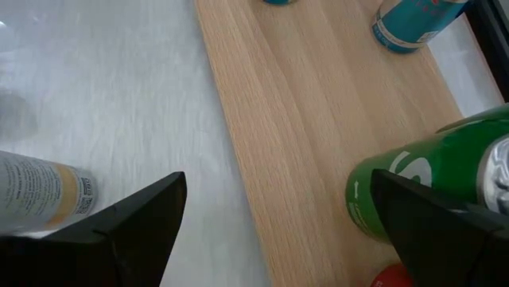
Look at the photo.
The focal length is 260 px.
Prompt: If this photo were rotated 180 degrees, would the blue-and-silver can seen at (410, 20) end up left of centre?
[1] no
[2] yes
Response: 2

Prompt: Scanning this photo from bottom to top, which do you reach first, the blue-and-silver can seen at (410, 20) or the green soda can seen at (456, 162)?
[1] the blue-and-silver can
[2] the green soda can
Response: 2

Prompt: If a robot cleared objects in order of distance from the camera, nearest first, would the green soda can seen at (456, 162) be cleared before the blue-and-silver can seen at (410, 20)?
[1] no
[2] yes
Response: 2

Prompt: Sweeping a ruler's edge top-to-bottom across the picture, which object does it meet first, the blue-and-silver can seen at (410, 20) or the green soda can seen at (456, 162)?
[1] the blue-and-silver can
[2] the green soda can
Response: 1

Prompt: One statement says the blue-and-silver can seen at (410, 20) is right of the image centre; another says it is left. Which should be rejected, the second or the first?
[1] the first
[2] the second
Response: 2

